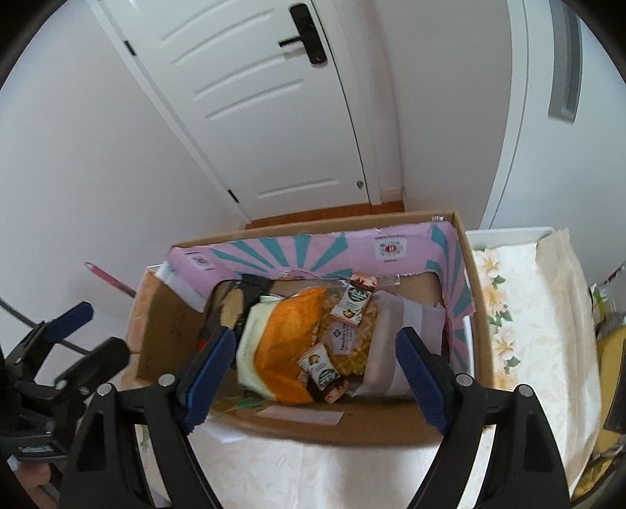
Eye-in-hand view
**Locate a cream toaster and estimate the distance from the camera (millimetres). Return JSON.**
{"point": null, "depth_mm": null}

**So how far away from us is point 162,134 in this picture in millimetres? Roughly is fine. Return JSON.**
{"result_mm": 832}

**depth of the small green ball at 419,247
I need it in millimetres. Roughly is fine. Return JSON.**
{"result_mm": null}

